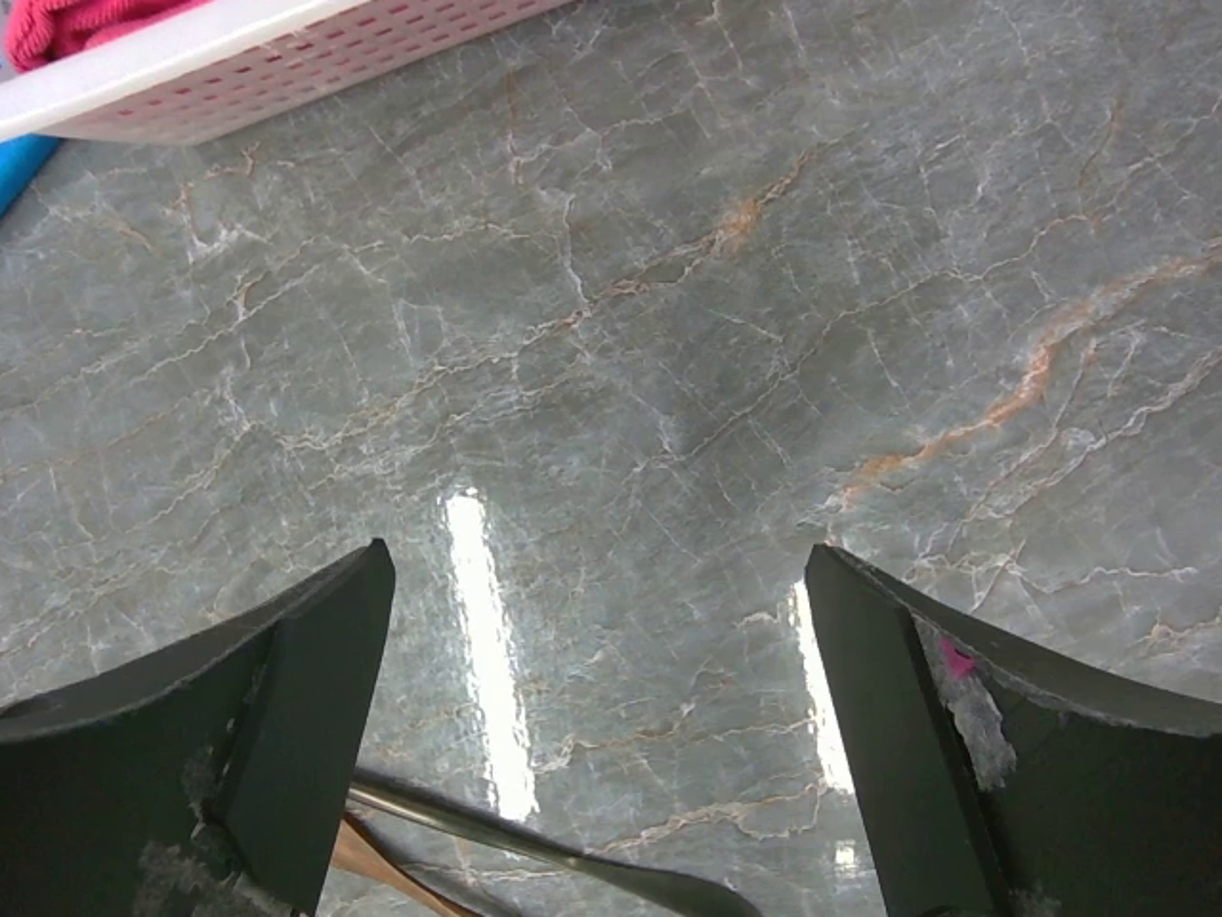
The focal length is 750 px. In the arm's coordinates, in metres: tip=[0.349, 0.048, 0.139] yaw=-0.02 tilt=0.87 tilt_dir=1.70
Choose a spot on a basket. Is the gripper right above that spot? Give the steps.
Basket: at (142, 71)
Where the gripper would land: (661, 513)
Error right in the image ≈ -0.115 m
Error up in the image ≈ 0.117 m
Image right, in the arm's axes = (cos(yaw), sin(yaw)) = (cos(-0.02), sin(-0.02)) = (1.000, -0.020)
Image up, in the arm's axes = (-sin(yaw), cos(yaw)) = (0.020, 1.000)
Move = error right × image right + error up × image up = -0.115 × (1.000, -0.020) + 0.117 × (0.020, 1.000) = (-0.113, 0.119) m
Target = tip + move = (0.349, 0.048) + (-0.113, 0.119) = (0.236, 0.167) m
Length of the move = √((-0.113)² + 0.119²) = 0.164 m
Lined up (within 0.02 m)? 0.164 ≥ 0.02, so no
